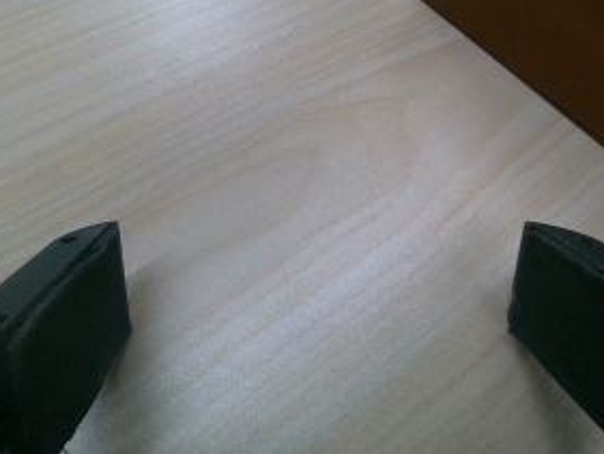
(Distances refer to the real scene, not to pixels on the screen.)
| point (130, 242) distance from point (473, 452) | 9.3 cm |
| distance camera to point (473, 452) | 10.3 cm |
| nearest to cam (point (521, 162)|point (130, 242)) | Point (130, 242) |
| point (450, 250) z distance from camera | 12.3 cm |
